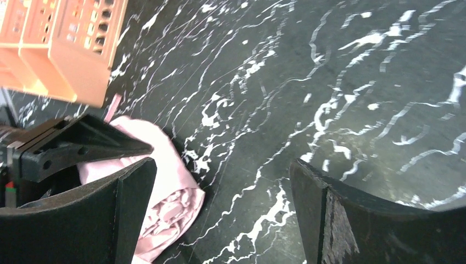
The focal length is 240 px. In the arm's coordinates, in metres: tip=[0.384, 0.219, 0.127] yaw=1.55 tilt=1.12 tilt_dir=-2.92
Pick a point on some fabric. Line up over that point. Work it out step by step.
Fabric: at (177, 197)
Going straight down, the gripper lands at: (272, 168)
Error right in the image ≈ -0.091 m
Error up in the image ≈ -0.028 m
Image right, in the arm's axes = (cos(yaw), sin(yaw)) = (cos(1.55), sin(1.55)) = (0.021, 1.000)
Image up, in the arm's axes = (-sin(yaw), cos(yaw)) = (-1.000, 0.021)
Move = error right × image right + error up × image up = -0.091 × (0.021, 1.000) + (-0.028) × (-1.000, 0.021) = (0.026, -0.092) m
New position = tip + move = (0.384, 0.219) + (0.026, -0.092) = (0.410, 0.127) m
Length of the move = √(0.026² + (-0.092)²) = 0.096 m
Lined up already (within 0.02 m)? 0.096 ≥ 0.02, so no
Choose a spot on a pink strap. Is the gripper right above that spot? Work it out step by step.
Pink strap: at (117, 98)
Going straight down, the gripper lands at: (272, 168)
Error right in the image ≈ -0.242 m
Error up in the image ≈ 0.115 m
Image right, in the arm's axes = (cos(yaw), sin(yaw)) = (cos(1.55), sin(1.55)) = (0.021, 1.000)
Image up, in the arm's axes = (-sin(yaw), cos(yaw)) = (-1.000, 0.021)
Move = error right × image right + error up × image up = -0.242 × (0.021, 1.000) + 0.115 × (-1.000, 0.021) = (-0.120, -0.240) m
New position = tip + move = (0.384, 0.219) + (-0.120, -0.240) = (0.264, -0.021) m
Length of the move = √((-0.120)² + (-0.240)²) = 0.268 m
Lined up (within 0.02 m)? 0.268 ≥ 0.02, so no
